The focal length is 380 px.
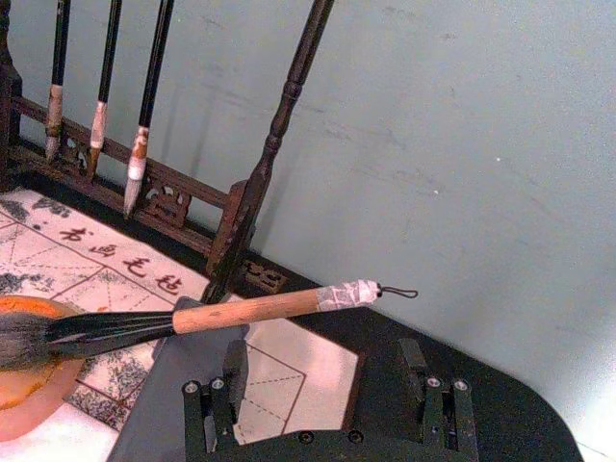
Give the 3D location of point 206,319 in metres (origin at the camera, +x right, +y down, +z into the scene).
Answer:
(-0.055, 0.049, 0.210)

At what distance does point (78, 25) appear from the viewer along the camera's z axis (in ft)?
1.417

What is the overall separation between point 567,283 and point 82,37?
1.964 ft

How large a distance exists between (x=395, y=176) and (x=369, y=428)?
0.237m

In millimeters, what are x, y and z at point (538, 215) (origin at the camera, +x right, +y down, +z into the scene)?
(228, -16, 368)

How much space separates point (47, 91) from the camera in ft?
1.553

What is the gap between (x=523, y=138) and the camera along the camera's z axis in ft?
1.141

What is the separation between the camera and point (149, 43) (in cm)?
41.6

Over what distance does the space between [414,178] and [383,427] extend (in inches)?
9.21

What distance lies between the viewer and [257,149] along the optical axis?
0.425 metres

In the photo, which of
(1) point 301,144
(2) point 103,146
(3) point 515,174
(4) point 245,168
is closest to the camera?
(2) point 103,146

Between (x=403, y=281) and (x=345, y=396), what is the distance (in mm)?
165

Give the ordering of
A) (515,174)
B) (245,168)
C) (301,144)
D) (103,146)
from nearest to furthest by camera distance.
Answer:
(103,146) → (515,174) → (301,144) → (245,168)

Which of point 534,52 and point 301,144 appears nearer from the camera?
point 534,52

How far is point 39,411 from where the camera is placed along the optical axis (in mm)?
215

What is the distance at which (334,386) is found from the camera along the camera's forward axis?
316mm

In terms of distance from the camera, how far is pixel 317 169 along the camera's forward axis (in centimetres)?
41.3

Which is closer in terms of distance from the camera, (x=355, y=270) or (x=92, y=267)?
(x=92, y=267)

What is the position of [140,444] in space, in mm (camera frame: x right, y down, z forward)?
(-72, 93, 164)

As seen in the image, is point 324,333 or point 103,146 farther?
point 324,333

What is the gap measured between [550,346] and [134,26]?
57.9 centimetres

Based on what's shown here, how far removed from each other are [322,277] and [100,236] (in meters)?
0.246

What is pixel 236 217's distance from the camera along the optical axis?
30.6 centimetres
